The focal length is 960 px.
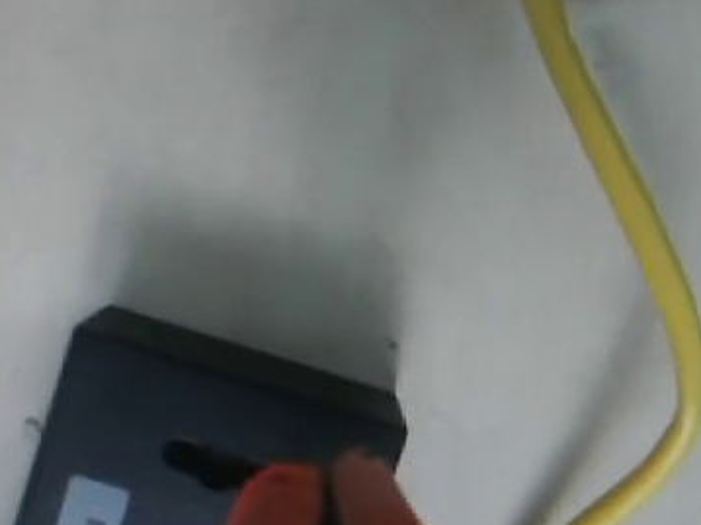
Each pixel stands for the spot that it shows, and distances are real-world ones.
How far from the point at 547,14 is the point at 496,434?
69 millimetres

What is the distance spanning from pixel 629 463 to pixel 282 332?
6.3 cm

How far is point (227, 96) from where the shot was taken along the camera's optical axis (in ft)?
0.52

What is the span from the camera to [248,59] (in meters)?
0.16

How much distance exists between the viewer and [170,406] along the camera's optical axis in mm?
138

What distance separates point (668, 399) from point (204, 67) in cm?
9.6

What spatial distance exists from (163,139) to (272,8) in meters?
0.03

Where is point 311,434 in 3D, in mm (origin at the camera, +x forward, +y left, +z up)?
(139, 6, -25)

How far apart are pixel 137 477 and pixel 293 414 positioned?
0.02 meters

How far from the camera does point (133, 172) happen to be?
158mm

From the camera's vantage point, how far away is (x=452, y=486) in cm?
16.5

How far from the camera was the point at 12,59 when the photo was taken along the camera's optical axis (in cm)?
15.6

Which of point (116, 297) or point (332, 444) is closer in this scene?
point (332, 444)

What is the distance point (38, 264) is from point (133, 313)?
18 mm

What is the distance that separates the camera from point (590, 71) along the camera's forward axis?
16.0 cm

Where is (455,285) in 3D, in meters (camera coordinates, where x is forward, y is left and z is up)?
(0.162, -0.018, -0.004)

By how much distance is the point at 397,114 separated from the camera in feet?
0.52

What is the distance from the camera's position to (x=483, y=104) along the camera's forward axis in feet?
0.52

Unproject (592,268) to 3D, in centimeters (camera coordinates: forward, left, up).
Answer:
(16.2, -4.0, -0.1)

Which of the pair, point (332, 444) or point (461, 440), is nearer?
point (332, 444)
